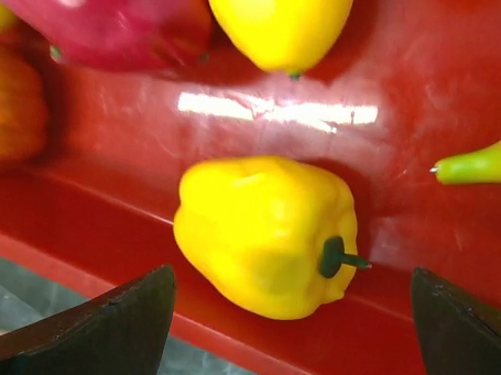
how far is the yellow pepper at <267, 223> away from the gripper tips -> 3.7 centimeters
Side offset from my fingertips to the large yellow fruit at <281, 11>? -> left by 0.5 centimeters
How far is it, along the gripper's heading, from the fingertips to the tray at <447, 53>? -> 11.5 centimeters
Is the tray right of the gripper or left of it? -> right
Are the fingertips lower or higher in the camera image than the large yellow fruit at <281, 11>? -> lower
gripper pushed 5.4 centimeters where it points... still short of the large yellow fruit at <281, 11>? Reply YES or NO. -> YES
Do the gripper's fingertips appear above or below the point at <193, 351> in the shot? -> above
